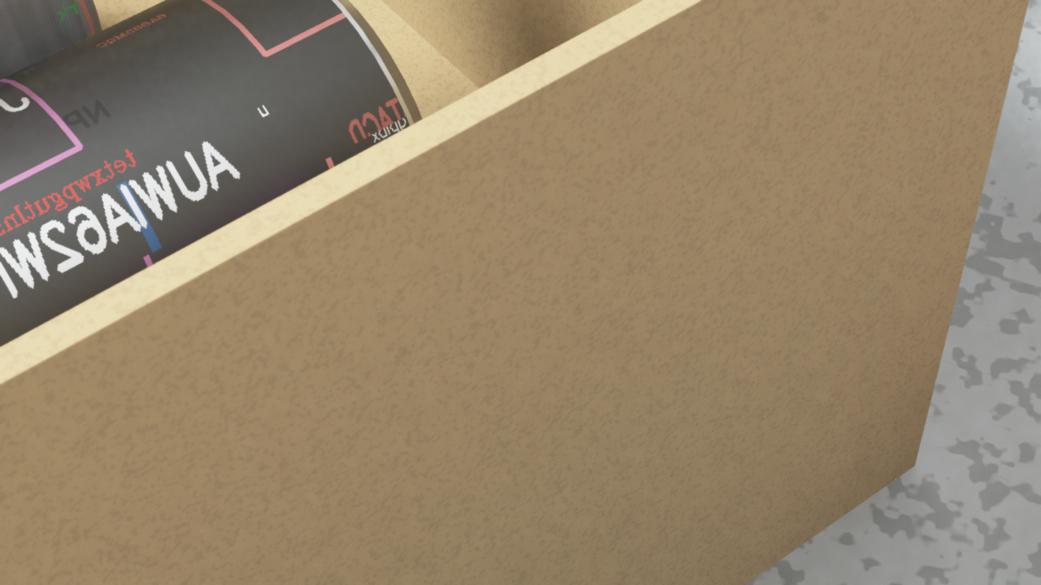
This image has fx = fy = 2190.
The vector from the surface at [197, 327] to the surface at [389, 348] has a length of 38mm.
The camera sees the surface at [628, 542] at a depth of 389mm.
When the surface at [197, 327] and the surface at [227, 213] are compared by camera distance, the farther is the surface at [227, 213].
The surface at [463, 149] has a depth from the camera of 282mm.
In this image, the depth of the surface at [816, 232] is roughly 361mm.
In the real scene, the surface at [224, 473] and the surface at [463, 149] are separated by 55mm, point to point.
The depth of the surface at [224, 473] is 293mm.
